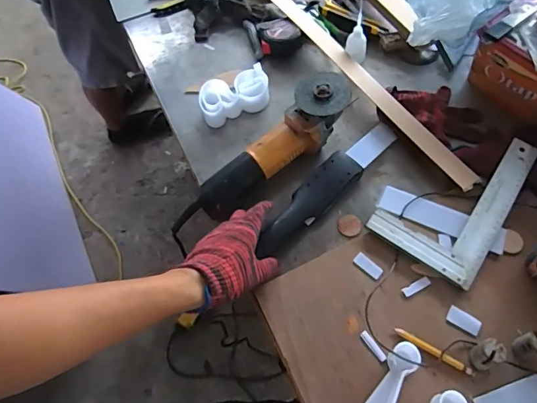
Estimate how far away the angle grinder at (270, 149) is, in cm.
67.5
